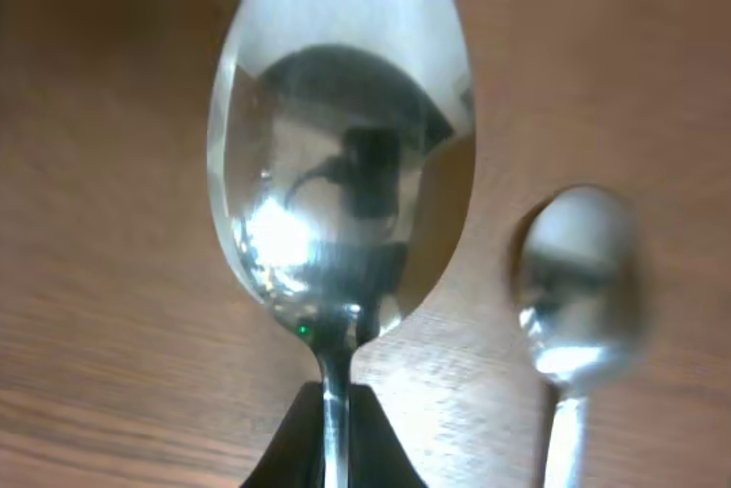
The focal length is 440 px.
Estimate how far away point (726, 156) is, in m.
0.143
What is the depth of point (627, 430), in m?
0.173
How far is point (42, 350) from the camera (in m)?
0.158
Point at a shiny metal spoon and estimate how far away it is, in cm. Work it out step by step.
Location: (576, 283)
Opposite edges: (529, 342), (646, 329)
Size in pixels = √((646 − 529)² + (342 − 329)²) = 118 px
Real size ≈ 4.4 cm
Depth = focal length × real size ÷ size in pixels = 440 × 4.4 ÷ 118 = 16.4 cm
